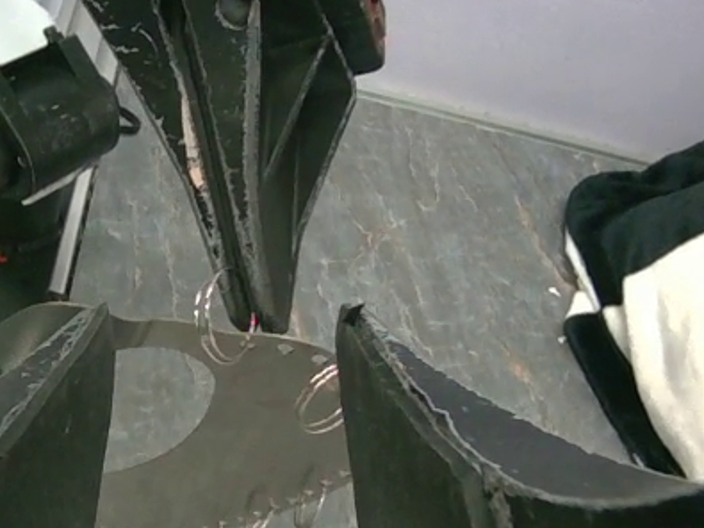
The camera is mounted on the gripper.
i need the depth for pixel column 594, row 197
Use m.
~0.710 m.
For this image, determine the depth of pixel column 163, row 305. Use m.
~0.511 m.
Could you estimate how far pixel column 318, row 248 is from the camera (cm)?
~59.5 cm.
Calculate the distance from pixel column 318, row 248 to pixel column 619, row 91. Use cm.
~42.5 cm.
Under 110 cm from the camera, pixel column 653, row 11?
Yep.
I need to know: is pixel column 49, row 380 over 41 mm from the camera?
Yep.
